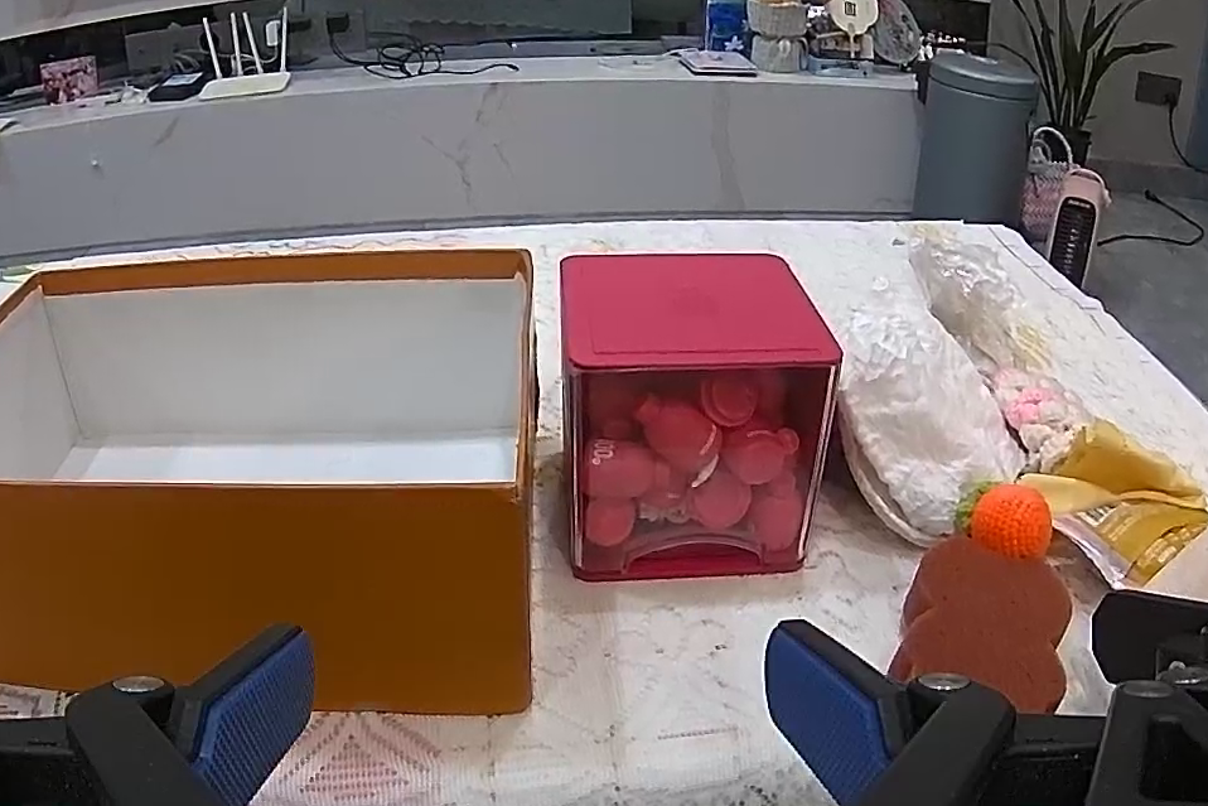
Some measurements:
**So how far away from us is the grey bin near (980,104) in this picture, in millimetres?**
1636 millimetres

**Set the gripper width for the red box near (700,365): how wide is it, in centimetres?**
11.4 centimetres

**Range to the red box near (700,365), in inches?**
14.7 inches

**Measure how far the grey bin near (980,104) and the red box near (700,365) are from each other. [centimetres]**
160.8 centimetres

